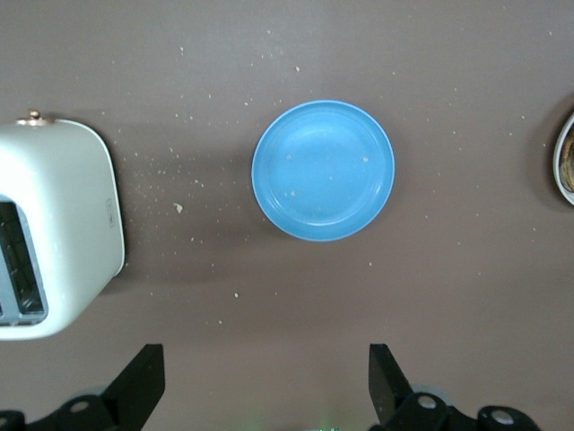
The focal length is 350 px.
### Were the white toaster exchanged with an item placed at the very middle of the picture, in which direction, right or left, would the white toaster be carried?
right

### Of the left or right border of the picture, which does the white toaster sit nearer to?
left

